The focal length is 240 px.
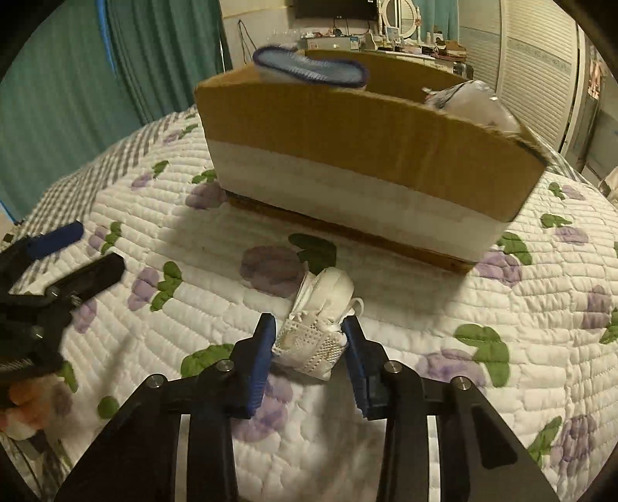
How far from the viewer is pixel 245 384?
71mm

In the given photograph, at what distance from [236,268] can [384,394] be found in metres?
0.126

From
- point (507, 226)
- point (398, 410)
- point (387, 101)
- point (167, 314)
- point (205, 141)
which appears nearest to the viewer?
point (398, 410)

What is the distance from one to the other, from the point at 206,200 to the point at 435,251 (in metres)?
0.199

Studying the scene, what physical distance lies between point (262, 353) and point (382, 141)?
107 millimetres

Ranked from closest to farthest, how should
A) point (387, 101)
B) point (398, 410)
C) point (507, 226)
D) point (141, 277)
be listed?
point (398, 410) → point (387, 101) → point (507, 226) → point (141, 277)

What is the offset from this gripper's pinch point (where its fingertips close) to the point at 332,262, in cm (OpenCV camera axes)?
(1.5, -3.4, 3.1)

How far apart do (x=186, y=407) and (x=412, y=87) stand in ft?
1.026

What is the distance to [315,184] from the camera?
0.438 ft

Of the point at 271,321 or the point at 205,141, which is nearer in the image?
the point at 271,321

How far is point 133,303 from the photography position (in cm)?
15.7

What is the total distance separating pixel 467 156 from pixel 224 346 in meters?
0.163

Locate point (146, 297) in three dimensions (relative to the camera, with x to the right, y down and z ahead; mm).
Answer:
(-130, 31, 158)

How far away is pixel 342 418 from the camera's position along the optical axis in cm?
9.7

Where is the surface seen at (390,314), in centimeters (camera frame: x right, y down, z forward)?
(4.8, 3.2, 13.2)

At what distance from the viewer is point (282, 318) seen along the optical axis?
0.443ft

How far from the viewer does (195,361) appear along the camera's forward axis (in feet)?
0.405

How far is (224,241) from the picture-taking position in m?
0.177

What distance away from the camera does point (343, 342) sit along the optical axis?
105 millimetres

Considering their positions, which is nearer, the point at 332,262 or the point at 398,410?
the point at 398,410

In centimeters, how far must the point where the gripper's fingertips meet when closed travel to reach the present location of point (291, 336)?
2.1

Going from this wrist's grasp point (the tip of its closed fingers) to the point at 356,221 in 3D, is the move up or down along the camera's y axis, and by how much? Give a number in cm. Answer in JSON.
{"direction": "up", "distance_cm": 6.0}

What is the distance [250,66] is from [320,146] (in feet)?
0.397

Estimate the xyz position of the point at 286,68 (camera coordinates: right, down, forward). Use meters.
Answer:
(-0.010, -0.091, 0.086)

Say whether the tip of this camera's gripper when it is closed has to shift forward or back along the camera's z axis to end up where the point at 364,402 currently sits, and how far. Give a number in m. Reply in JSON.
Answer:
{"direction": "back", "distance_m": 0.061}

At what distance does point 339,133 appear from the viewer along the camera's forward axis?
102 mm

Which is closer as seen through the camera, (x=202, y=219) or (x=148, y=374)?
(x=148, y=374)
